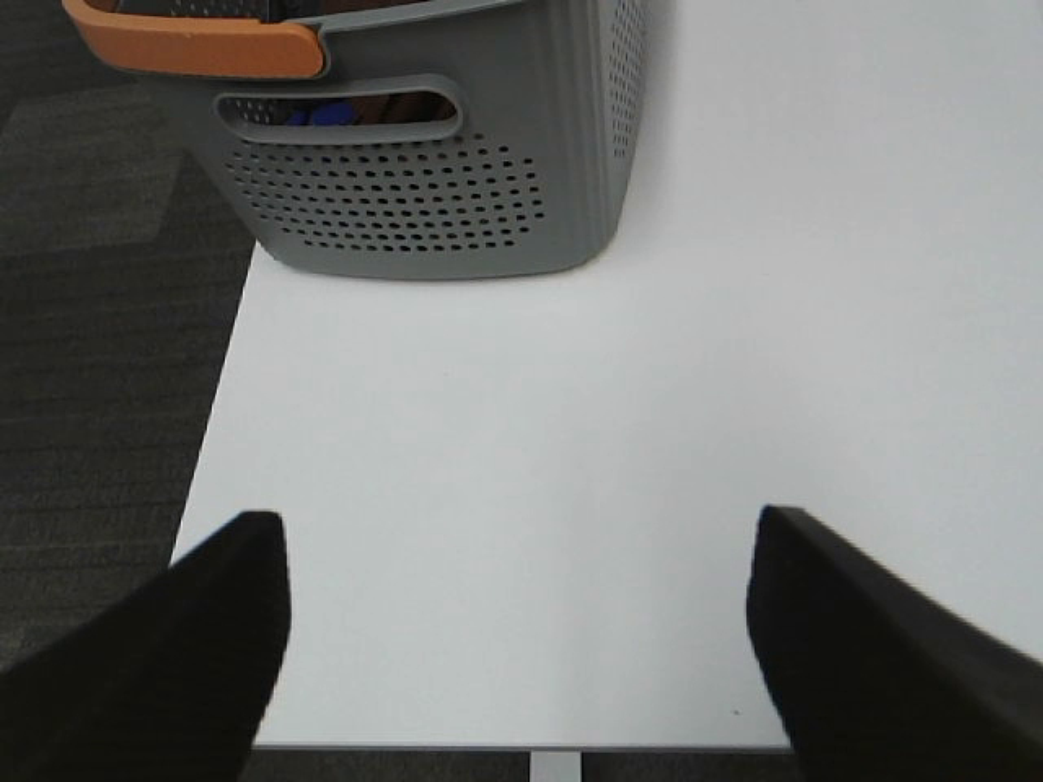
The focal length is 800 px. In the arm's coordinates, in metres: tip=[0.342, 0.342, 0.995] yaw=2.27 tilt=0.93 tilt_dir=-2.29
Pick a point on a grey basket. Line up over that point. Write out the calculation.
Grey basket: pixel (432, 181)
Going straight down, the gripper lands at: (629, 753)
Offset right in the picture ~ -0.079 m
Offset up in the picture ~ 0.265 m
Picture right, in the arm's axes = (cos(yaw), sin(yaw)) = (cos(2.27), sin(2.27)) = (-0.644, 0.765)
Picture up, in the arm's axes = (-sin(yaw), cos(yaw)) = (-0.765, -0.644)
Move = offset right * picture right + offset up * picture up = -0.079 * (-0.644, 0.765) + 0.265 * (-0.765, -0.644) = (-0.152, -0.231) m
Goal = tip + move = (0.342, 0.342) + (-0.152, -0.231) = (0.190, 0.111) m
Length of the move = sqrt((-0.152)**2 + (-0.231)**2) = 0.277 m
Lined up to begin with (within 0.02 m)? 0.277 >= 0.02, so no
